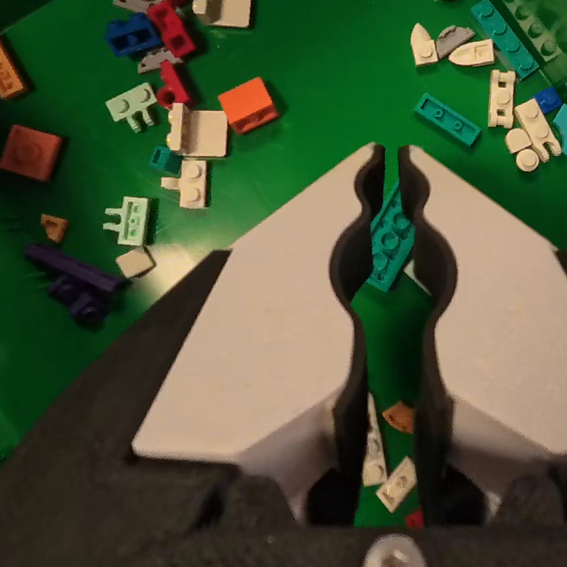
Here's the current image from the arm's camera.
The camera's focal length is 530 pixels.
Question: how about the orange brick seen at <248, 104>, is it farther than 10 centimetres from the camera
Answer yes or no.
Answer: yes

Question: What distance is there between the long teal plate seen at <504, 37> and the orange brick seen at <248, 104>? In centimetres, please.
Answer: 9.4 centimetres

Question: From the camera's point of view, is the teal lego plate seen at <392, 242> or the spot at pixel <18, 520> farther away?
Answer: the teal lego plate seen at <392, 242>

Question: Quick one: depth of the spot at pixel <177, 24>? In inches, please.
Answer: 7.3 inches

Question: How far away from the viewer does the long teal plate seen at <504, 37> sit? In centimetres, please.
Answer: 16.9 centimetres

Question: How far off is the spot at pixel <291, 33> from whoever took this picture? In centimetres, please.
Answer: 18.7 centimetres

